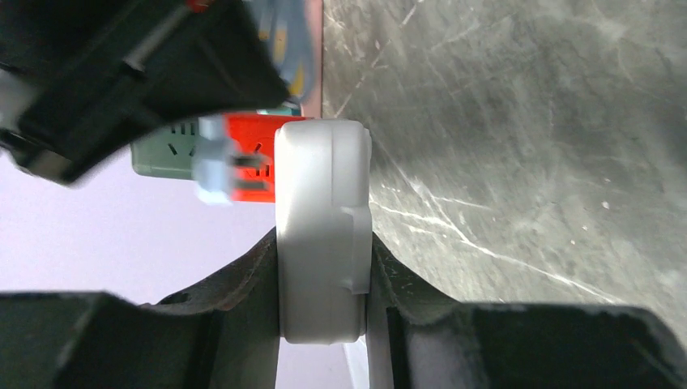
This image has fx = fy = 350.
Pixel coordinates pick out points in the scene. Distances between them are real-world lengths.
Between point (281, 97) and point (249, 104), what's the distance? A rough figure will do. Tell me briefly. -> Straight line: 2 centimetres.
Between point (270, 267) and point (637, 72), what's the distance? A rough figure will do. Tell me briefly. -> Straight line: 15 centimetres.
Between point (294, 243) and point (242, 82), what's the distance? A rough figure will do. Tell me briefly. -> Straight line: 10 centimetres.
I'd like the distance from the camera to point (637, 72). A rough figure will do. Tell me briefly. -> Estimated at 13 centimetres.
